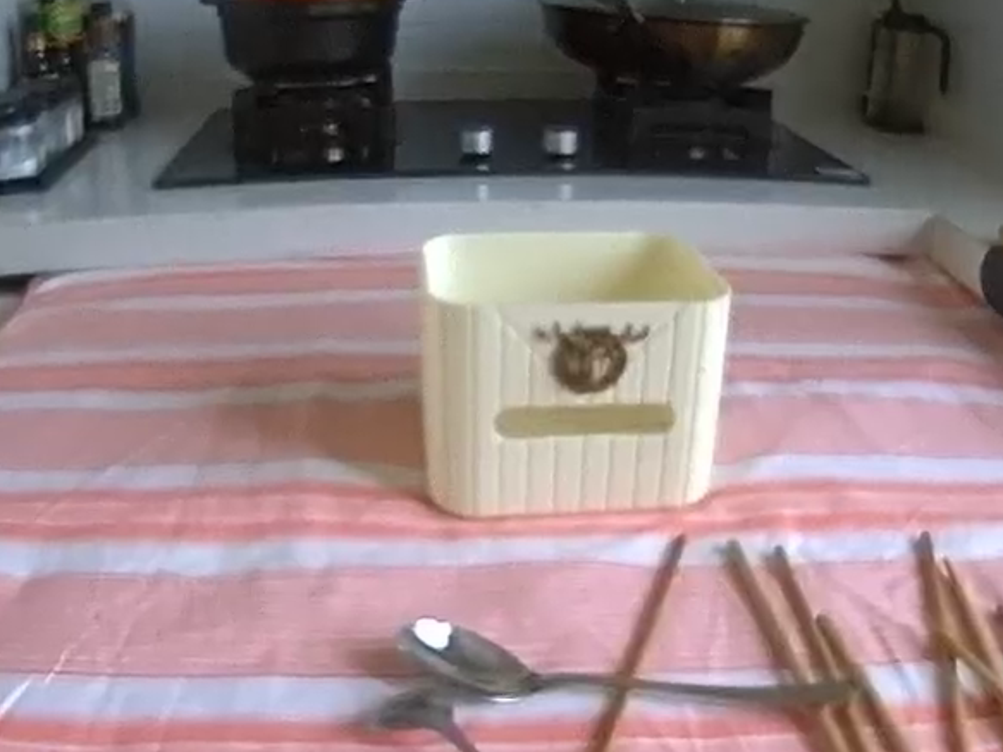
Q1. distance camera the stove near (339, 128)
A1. Roughly 114cm from the viewpoint.

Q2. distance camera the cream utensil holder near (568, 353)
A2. Roughly 54cm from the viewpoint.

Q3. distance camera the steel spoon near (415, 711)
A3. Roughly 45cm from the viewpoint.

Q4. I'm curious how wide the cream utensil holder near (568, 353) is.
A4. Probably around 16cm.

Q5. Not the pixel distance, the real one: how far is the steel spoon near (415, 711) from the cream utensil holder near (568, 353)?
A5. Best guess: 20cm.

